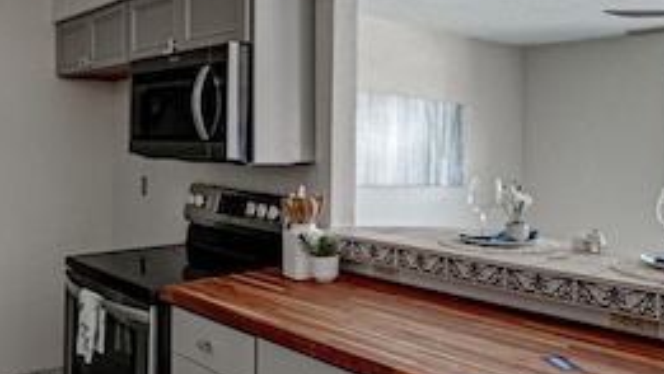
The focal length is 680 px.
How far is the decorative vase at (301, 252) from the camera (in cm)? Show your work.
Edges: (301, 224), (301, 281)
True size ≈ 19.7 cm
Size in pixels = 281 - 224 = 57 px
Distance from the camera = focal length × true size / size in pixels = 680 × 19.7 / 57 = 235.0 cm
